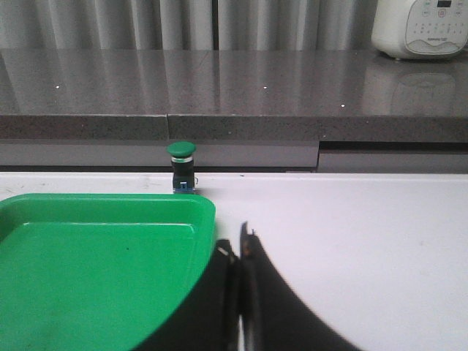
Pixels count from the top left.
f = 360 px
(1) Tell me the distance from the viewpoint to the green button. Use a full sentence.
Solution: Relative to the camera, the green button sits at a depth of 46.0 centimeters.
